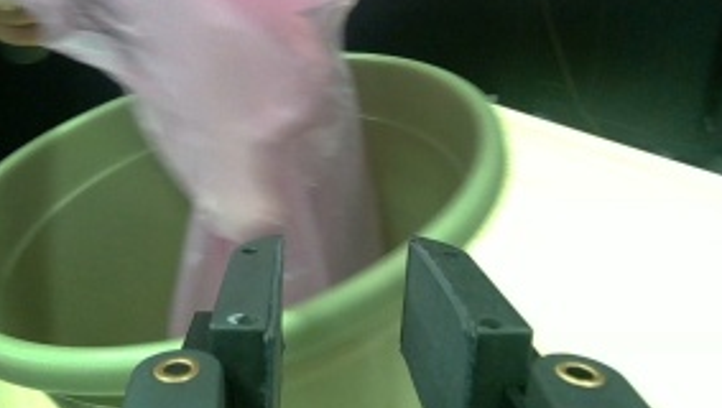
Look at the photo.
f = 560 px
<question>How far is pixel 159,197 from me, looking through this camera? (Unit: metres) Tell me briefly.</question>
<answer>0.309 m, roughly.</answer>
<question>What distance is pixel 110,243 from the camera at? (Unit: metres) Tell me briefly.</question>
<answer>Looks like 0.287 m.</answer>
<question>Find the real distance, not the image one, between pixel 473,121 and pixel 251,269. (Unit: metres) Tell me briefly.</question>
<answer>Roughly 0.149 m in a straight line.</answer>
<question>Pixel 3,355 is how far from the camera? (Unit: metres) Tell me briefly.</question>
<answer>0.138 m.</answer>
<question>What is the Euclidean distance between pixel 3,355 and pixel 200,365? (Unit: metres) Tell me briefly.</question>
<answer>About 0.108 m, straight-line.</answer>
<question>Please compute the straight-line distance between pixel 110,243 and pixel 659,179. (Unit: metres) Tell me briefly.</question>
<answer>They're about 0.447 m apart.</answer>
